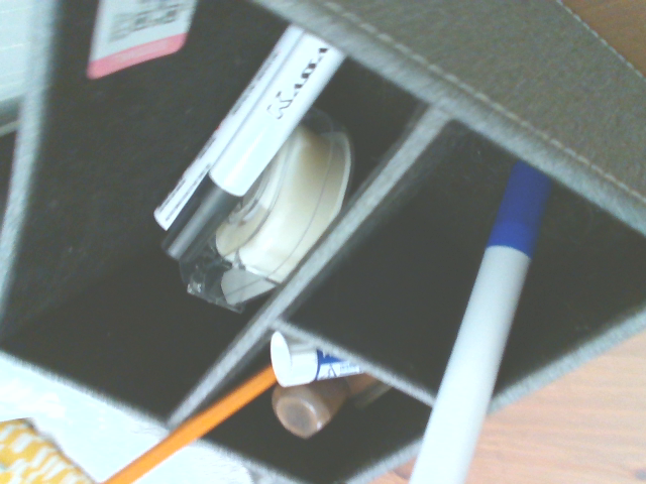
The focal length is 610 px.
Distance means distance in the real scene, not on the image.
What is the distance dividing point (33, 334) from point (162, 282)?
0.06 metres

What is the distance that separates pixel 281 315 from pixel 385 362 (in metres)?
0.04

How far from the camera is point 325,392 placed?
22.5cm

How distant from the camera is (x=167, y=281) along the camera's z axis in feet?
0.88

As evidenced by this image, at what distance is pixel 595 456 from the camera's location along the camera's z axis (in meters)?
0.28

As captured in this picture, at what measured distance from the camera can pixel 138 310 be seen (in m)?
0.26

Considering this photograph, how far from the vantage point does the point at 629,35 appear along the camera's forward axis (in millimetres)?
196

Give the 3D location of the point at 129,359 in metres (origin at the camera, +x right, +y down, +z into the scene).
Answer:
(-0.076, 0.048, 0.240)

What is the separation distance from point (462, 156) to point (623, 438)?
141 millimetres

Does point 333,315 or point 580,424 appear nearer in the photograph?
point 333,315

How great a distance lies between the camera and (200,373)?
0.821 ft

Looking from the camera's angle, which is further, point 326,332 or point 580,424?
point 580,424

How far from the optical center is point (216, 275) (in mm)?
239

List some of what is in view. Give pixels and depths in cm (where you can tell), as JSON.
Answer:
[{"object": "marker", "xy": [474, 343]}, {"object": "orange pencil", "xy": [192, 429], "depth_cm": 22.9}]

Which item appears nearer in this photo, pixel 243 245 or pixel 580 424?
pixel 243 245

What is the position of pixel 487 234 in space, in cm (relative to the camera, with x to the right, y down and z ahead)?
(6.6, -0.1, 24.8)

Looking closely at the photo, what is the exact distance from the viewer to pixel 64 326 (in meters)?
0.23
